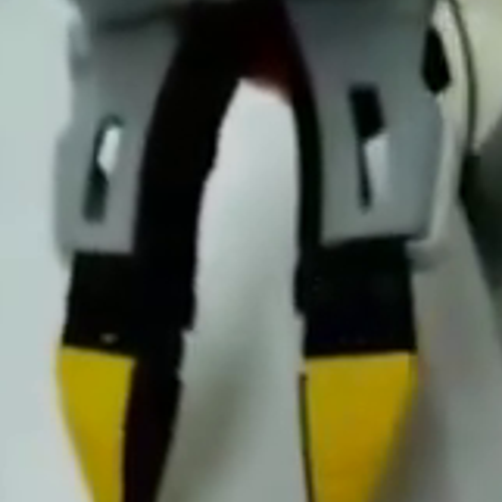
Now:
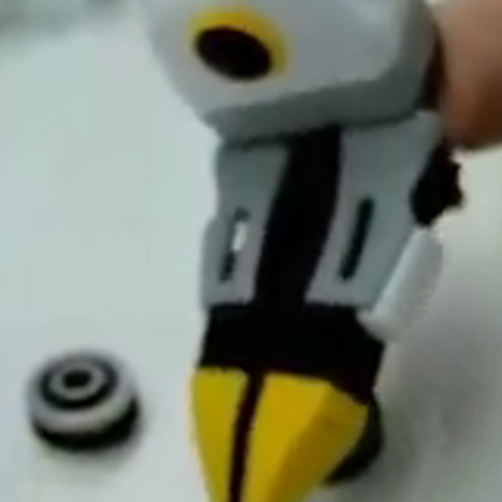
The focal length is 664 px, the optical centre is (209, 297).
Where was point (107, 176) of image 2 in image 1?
out of view
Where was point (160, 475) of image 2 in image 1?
out of view
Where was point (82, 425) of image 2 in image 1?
out of view
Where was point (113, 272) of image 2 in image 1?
out of view
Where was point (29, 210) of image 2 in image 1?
out of view
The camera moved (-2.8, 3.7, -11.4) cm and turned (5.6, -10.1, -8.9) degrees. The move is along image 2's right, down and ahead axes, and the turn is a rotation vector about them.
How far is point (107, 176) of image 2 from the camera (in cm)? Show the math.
Match in image 1: out of view, so can't triangulate
Depth ≈ 42.5 cm
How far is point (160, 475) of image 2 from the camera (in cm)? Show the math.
Match in image 1: out of view, so can't triangulate
Depth ≈ 23.0 cm
